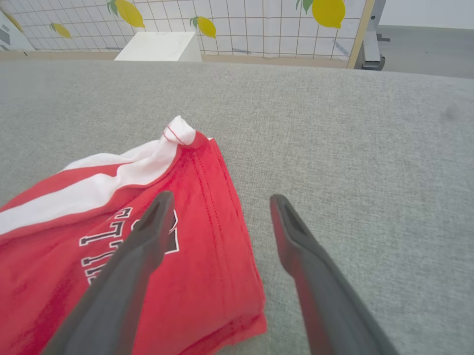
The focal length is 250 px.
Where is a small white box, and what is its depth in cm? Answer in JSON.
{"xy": [158, 47], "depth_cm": 74.9}
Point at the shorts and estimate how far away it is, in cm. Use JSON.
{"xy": [59, 257], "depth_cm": 14.1}
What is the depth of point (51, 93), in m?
0.31
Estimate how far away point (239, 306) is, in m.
0.12
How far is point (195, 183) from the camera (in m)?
0.17
